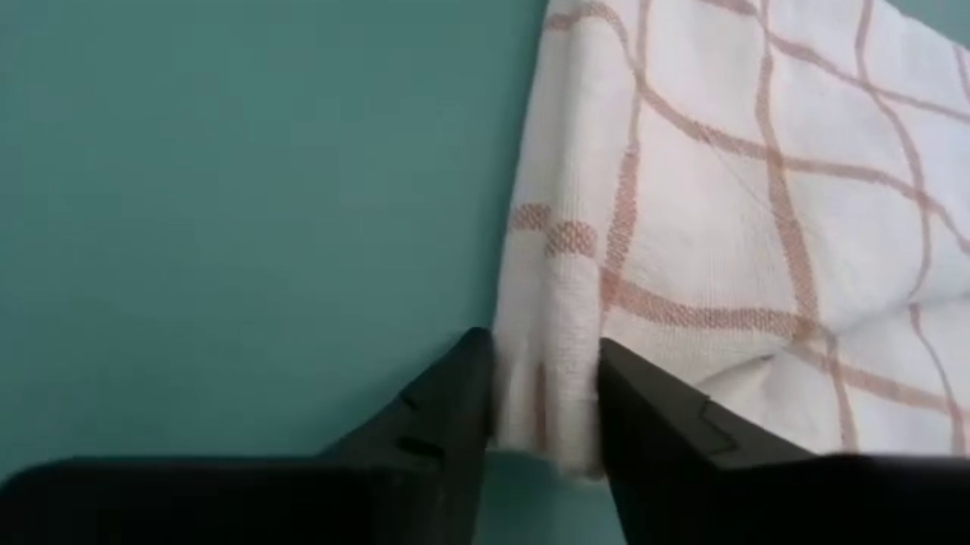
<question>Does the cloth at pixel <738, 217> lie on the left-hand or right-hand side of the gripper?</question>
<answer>Pretty sure it's right.</answer>
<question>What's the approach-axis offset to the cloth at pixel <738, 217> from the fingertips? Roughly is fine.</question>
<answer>0.04m or so.</answer>
